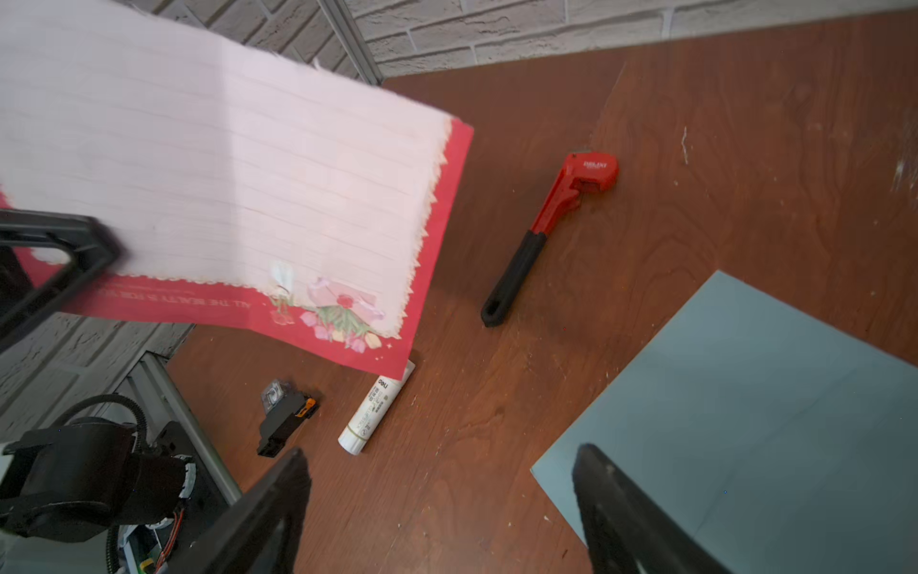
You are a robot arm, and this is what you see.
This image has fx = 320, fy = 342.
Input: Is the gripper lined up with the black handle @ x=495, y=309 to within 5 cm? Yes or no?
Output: no
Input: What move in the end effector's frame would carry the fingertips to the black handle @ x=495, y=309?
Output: 6.0 cm right, then 8.7 cm down, then 22.1 cm forward
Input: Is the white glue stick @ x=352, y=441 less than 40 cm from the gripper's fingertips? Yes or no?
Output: yes
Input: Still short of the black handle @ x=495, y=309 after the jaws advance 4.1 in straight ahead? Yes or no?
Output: yes
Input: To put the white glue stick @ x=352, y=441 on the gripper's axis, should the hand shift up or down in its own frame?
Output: down
